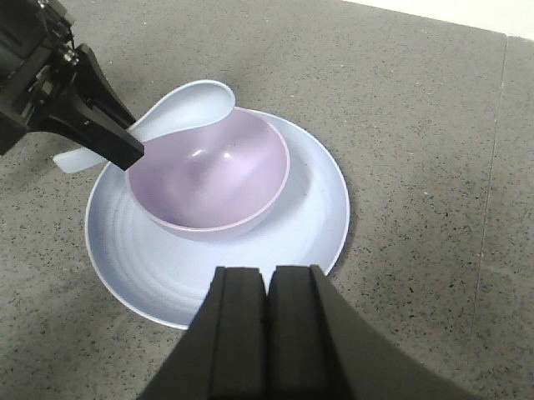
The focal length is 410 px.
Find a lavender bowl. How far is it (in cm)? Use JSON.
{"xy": [209, 180], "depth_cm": 38.2}
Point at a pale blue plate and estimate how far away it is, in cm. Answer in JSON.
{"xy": [309, 221], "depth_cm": 36.3}
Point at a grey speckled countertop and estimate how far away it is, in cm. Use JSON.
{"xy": [417, 125], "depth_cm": 44.2}
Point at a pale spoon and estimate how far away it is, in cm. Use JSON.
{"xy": [191, 102], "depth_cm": 30.3}
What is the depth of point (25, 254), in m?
0.354
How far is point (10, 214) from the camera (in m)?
0.378
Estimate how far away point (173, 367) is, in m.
0.073
